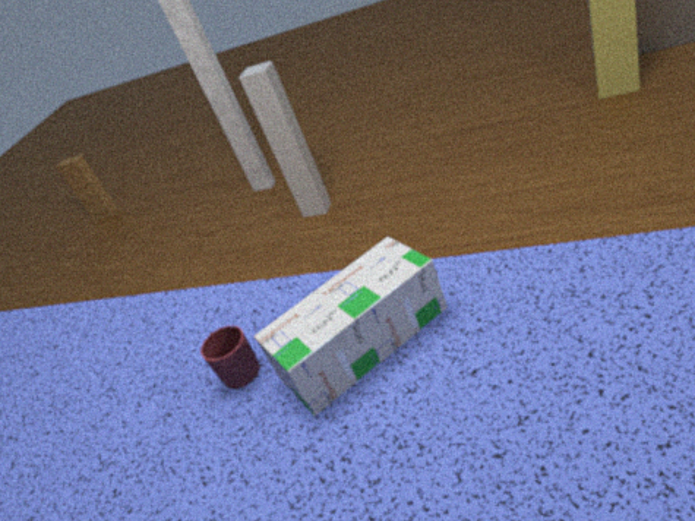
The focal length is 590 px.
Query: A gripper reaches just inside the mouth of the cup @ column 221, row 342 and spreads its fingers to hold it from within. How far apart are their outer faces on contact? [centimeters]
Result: 5.7 centimeters
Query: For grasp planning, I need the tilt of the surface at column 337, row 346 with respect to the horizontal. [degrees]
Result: 89°
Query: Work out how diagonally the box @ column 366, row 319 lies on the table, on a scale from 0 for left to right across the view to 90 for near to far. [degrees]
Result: 36°
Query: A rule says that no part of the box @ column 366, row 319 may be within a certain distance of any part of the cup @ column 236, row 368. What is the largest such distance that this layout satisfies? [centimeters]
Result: 3.4 centimeters
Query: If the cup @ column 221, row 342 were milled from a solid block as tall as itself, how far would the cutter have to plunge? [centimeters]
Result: 5.8 centimeters
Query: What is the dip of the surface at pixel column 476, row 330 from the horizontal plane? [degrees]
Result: 0°
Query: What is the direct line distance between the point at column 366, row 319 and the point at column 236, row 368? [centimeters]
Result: 18.9 centimeters
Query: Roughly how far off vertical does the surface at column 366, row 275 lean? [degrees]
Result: 90°
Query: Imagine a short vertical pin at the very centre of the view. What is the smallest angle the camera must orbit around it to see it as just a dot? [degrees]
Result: 55°
